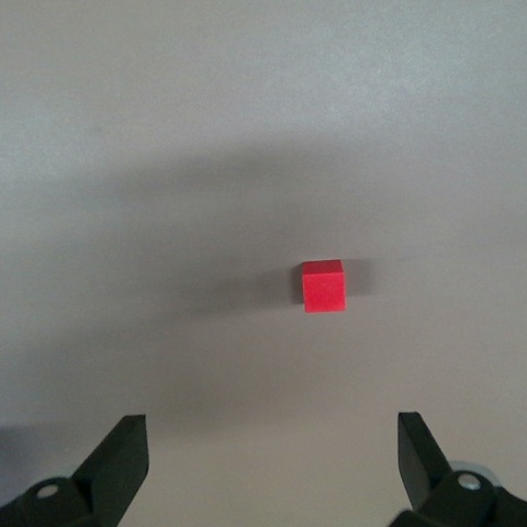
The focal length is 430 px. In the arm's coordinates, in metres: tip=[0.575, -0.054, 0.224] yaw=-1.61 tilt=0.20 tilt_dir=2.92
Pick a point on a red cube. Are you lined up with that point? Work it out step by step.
Red cube: pixel (322, 277)
Spot straight below the gripper: (296, 251)
Error right in the picture ≈ 0.024 m
Error up in the picture ≈ -0.013 m
Picture right, in the arm's axes = (cos(yaw), sin(yaw)) = (cos(-1.61), sin(-1.61)) = (-0.039, -0.999)
Picture up, in the arm's axes = (-sin(yaw), cos(yaw)) = (0.999, -0.039)
Move = error right × picture right + error up × picture up = 0.024 × (-0.039, -0.999) + (-0.013) × (0.999, -0.039) = (-0.014, -0.023) m
Goal = tip + move = (0.575, -0.054) + (-0.014, -0.023) = (0.561, -0.077) m
Distance to move = √((-0.014)² + (-0.023)²) = 0.027 m
Lined up (within 0.02 m)? 0.027 ≥ 0.02, so no
